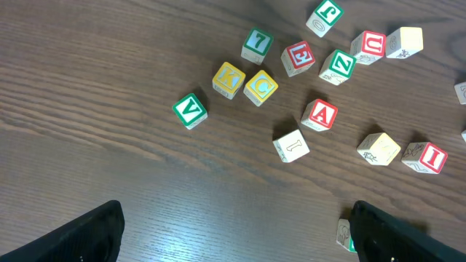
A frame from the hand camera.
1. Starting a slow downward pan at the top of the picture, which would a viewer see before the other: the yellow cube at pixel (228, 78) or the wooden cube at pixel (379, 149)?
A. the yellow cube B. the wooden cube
A
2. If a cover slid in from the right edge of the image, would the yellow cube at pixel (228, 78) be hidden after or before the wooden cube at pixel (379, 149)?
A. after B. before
A
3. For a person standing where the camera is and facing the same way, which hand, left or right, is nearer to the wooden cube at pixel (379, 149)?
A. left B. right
B
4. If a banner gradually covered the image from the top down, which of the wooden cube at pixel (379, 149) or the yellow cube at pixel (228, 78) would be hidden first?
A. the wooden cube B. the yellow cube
B
